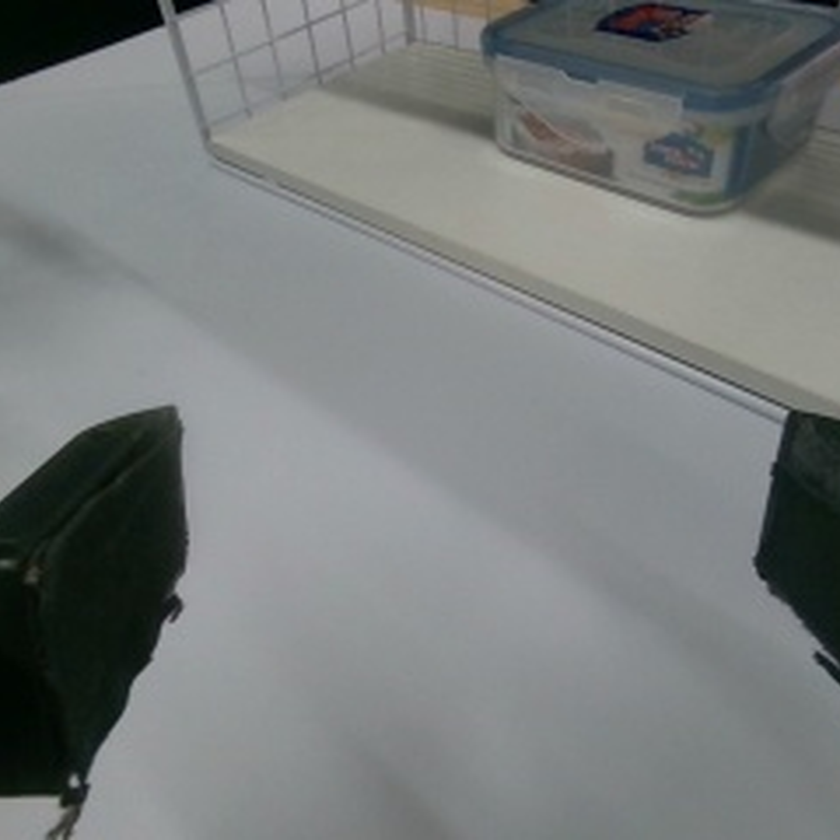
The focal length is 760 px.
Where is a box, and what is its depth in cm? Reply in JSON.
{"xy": [659, 96], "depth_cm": 25.9}
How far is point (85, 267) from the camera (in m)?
0.338
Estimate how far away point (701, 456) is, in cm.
22.2
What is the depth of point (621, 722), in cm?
17.0
